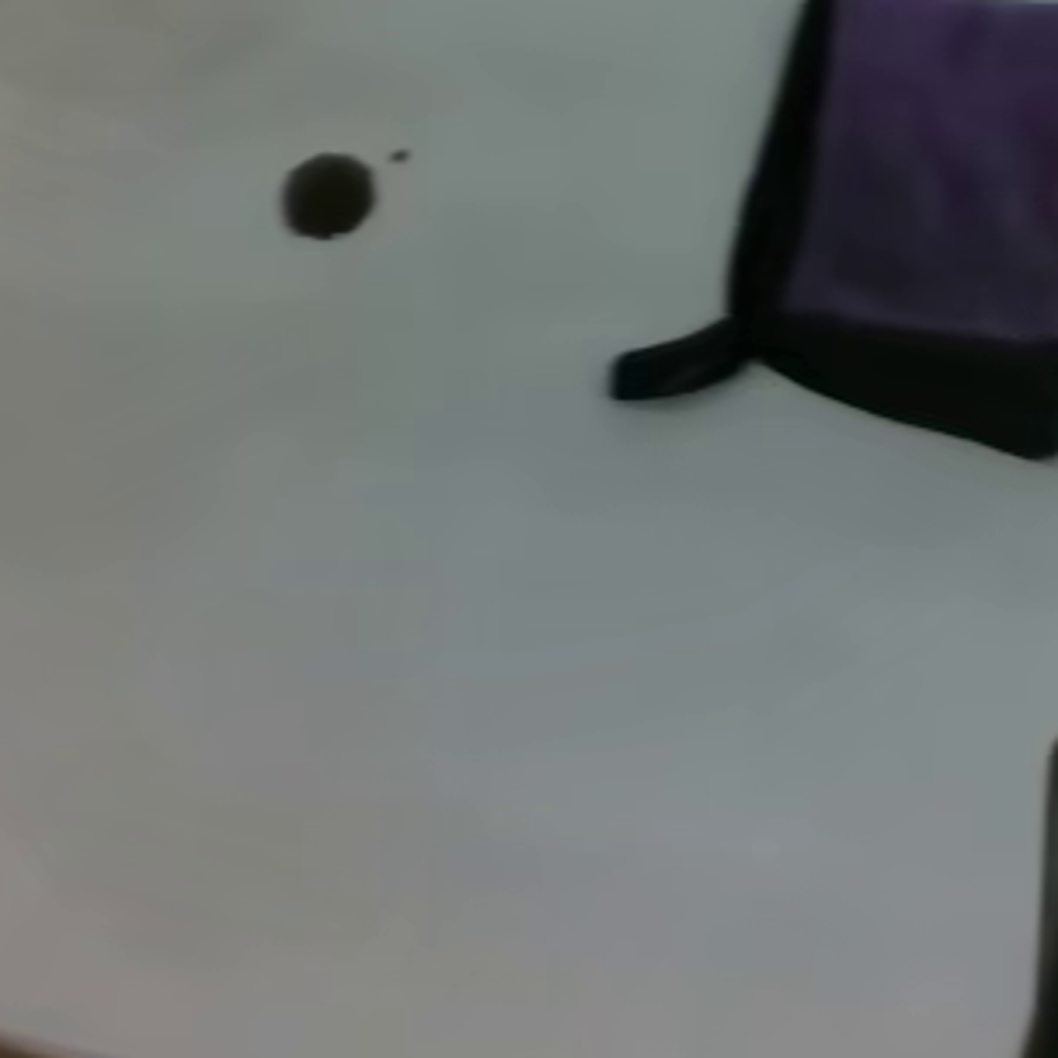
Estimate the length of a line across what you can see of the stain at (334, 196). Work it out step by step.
Physical size ≈ 2.5 cm
Edge pixels: (283, 196), (374, 196)
Size in pixels = 374 − 283 = 91 px
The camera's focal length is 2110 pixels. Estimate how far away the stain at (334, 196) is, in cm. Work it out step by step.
Distance from the camera = focal length × physical size ÷ size in pixels = 2110 × 2.5 ÷ 91 = 58.0 cm
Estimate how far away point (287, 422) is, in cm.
54.6
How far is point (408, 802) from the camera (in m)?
0.50
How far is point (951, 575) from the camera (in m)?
0.52
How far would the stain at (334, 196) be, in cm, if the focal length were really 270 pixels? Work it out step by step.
Distance from the camera = focal length × physical size ÷ size in pixels = 270 × 2.5 ÷ 91 = 7.4 cm
